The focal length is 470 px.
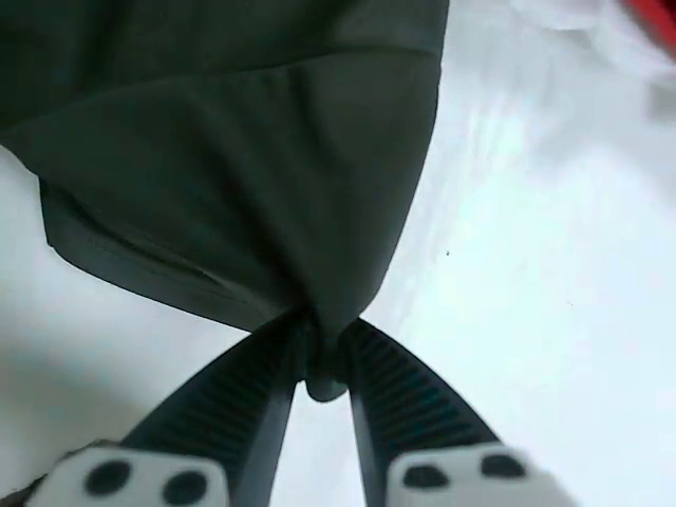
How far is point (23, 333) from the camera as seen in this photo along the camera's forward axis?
18.8 cm

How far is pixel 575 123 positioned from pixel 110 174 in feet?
0.55

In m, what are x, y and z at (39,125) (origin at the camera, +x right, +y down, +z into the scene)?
(-0.106, -0.044, 0.163)

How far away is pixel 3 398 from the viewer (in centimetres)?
19.5

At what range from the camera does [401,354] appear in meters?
0.11

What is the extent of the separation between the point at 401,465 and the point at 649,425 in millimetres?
193

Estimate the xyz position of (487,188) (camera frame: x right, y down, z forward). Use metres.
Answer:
(0.053, -0.025, 0.181)

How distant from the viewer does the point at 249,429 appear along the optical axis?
88 millimetres

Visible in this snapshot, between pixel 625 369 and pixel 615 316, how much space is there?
0.086ft

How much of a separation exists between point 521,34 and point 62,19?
15.5cm

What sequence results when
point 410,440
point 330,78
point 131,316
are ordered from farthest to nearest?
point 131,316
point 330,78
point 410,440

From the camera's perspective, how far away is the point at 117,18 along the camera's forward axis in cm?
15.8

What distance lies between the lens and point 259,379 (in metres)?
0.10

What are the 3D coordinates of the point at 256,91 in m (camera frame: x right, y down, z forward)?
(-0.031, -0.055, 0.161)

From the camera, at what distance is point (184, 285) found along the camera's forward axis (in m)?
0.18

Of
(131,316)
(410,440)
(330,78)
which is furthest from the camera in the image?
(131,316)

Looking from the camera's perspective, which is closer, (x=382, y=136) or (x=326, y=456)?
(x=382, y=136)

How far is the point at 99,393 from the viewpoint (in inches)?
7.74

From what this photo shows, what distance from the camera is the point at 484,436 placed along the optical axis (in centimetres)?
8.5

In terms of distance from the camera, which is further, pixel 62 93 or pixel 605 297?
pixel 605 297

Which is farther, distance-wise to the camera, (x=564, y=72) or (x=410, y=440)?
(x=564, y=72)

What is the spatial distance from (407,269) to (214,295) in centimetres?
7.5

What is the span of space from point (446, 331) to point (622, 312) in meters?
0.07
